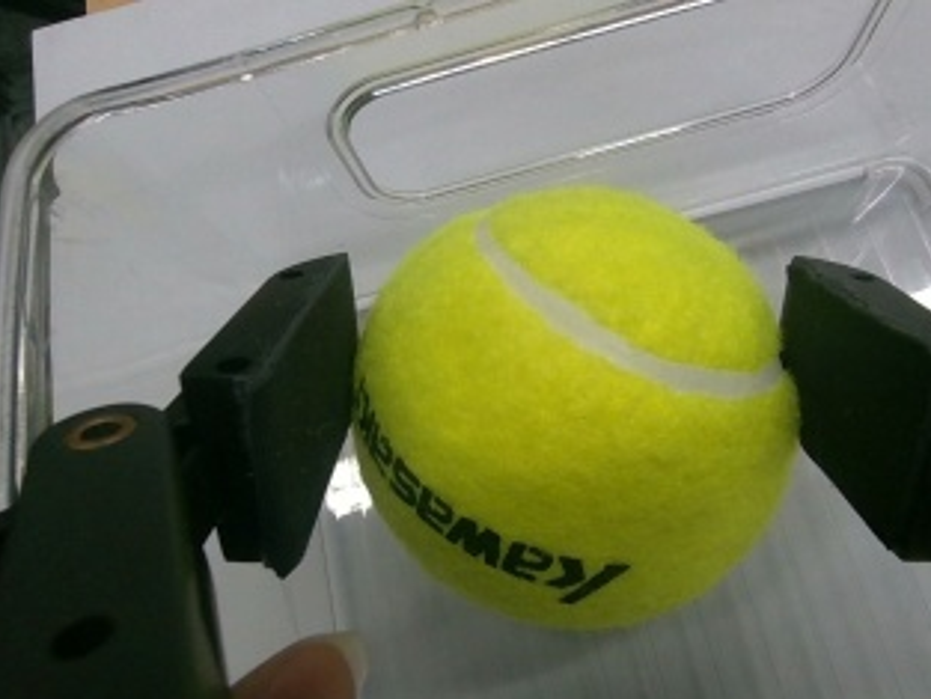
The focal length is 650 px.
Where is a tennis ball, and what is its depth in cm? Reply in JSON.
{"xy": [575, 397], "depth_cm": 7.5}
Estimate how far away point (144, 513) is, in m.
0.062
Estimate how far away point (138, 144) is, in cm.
17.7
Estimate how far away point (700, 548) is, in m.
0.084
